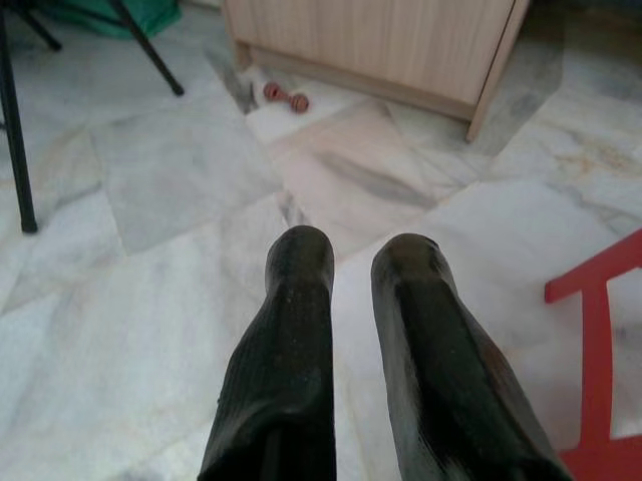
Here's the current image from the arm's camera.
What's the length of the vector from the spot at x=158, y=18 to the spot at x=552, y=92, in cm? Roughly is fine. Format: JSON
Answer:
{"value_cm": 99}
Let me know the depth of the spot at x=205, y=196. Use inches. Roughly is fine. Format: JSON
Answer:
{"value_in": 31}
